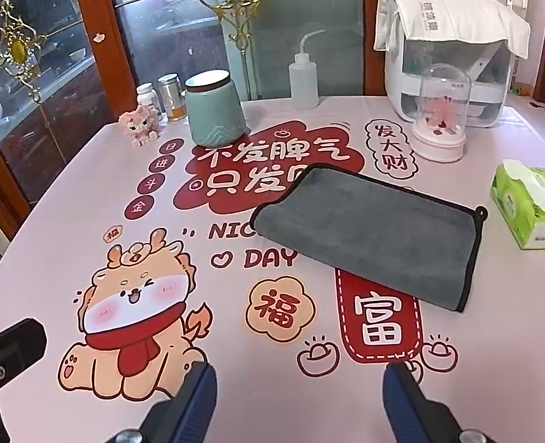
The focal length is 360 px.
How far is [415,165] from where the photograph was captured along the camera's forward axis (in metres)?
0.589

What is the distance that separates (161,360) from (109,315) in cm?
11.3

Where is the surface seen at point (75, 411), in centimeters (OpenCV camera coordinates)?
(-23.9, 21.1, 33.0)

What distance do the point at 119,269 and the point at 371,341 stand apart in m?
0.365

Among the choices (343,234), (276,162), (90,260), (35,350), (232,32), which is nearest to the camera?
(35,350)

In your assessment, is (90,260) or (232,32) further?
(232,32)

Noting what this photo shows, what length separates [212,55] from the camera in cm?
83.6

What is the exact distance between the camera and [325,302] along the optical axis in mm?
405

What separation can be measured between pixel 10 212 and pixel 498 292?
5.386 feet

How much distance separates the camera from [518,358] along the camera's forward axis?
308 millimetres

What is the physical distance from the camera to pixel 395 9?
56.4 centimetres

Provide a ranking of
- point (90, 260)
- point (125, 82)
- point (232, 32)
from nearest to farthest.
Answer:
point (90, 260)
point (232, 32)
point (125, 82)

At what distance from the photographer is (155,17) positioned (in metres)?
0.764

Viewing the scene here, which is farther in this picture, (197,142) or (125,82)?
(125,82)

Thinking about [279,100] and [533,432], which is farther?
[279,100]

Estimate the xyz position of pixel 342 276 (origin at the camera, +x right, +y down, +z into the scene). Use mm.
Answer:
(86, 66, 429)

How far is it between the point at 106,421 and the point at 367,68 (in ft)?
2.893

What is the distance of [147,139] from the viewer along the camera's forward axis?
784 millimetres

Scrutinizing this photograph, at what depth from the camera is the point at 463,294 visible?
0.352m

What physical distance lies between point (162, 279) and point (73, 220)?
28.4cm

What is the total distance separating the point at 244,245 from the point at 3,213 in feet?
4.262

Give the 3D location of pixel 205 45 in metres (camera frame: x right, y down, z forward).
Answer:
(-0.173, -0.448, 0.818)

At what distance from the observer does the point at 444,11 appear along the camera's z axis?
0.530 m
